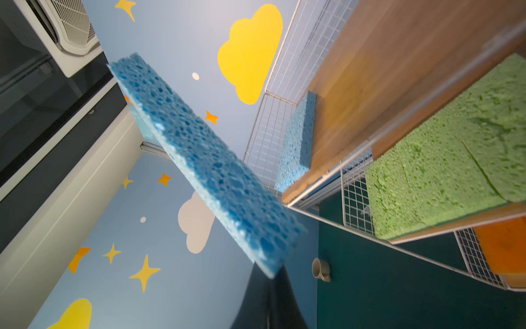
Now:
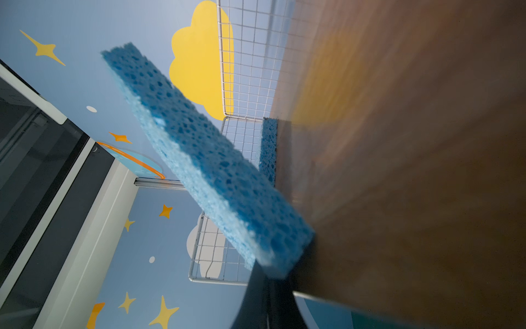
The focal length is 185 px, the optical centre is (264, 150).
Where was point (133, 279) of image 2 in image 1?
[122, 233]
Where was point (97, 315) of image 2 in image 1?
[81, 258]
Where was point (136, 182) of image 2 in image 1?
[141, 145]
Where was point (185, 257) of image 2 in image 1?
[174, 224]
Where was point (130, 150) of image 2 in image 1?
hidden
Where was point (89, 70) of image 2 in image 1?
[153, 30]
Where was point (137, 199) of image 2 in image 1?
[140, 161]
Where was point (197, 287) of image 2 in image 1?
[180, 255]
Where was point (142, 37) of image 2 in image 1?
[210, 17]
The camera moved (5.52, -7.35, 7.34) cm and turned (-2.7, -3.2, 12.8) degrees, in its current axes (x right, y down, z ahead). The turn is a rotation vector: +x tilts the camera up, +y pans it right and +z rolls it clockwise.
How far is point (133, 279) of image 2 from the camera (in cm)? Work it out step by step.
In image 1: (122, 233)
Lens distortion: small, but non-square pixels can throw off triangulation
Depth by eye ≈ 69.9 cm
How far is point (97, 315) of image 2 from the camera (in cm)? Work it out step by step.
In image 1: (81, 258)
Lens distortion: small, but non-square pixels can throw off triangulation
Depth by eye ≈ 64.1 cm
